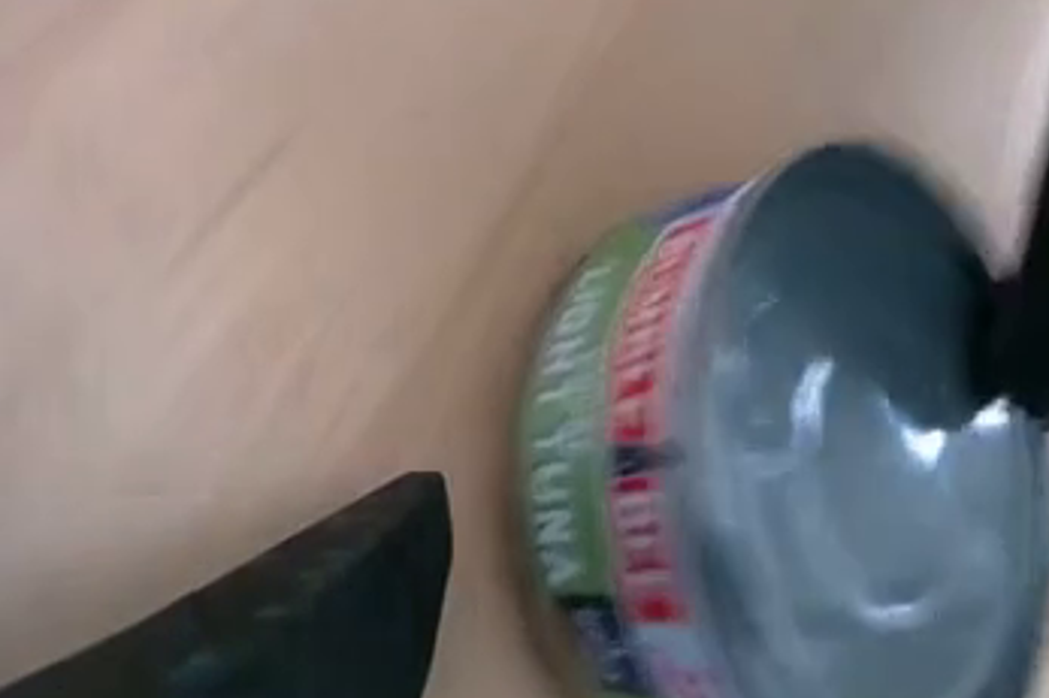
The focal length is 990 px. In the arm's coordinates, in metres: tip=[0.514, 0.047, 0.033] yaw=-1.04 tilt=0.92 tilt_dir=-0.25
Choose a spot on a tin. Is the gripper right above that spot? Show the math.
Tin: pixel (784, 484)
Spot straight below the gripper: (727, 532)
Offset right in the image ≈ 0.012 m
Offset up in the image ≈ 0.006 m
Image right, in the arm's axes = (cos(yaw), sin(yaw)) = (cos(-1.04), sin(-1.04)) = (0.506, -0.862)
Image up, in the arm's axes = (-sin(yaw), cos(yaw)) = (0.862, 0.506)
Move = offset right × image right + offset up × image up = 0.012 × (0.506, -0.862) + 0.006 × (0.862, 0.506) = (0.011, -0.007) m
Goal = tip + move = (0.514, 0.047) + (0.011, -0.007) = (0.525, 0.040) m
Distance to move = √(0.011² + (-0.007)²) = 0.013 m
Lined up (within 0.02 m)? 0.013 < 0.02, so yes
